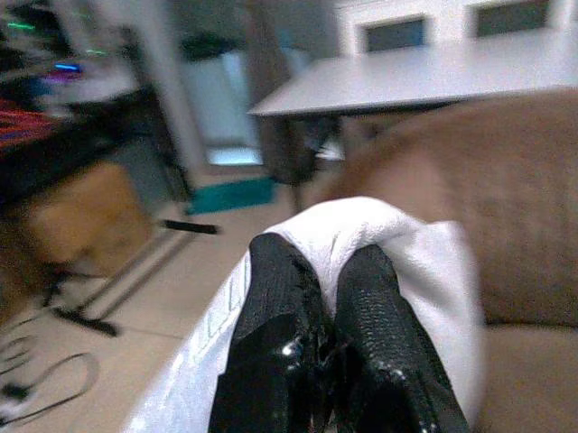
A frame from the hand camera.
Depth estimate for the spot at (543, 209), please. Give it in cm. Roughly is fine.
55

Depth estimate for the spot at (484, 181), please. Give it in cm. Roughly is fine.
57

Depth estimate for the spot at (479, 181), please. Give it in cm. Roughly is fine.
57

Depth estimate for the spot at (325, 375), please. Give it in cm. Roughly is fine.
6

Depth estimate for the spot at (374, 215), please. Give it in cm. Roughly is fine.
9

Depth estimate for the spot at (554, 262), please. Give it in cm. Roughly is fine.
56

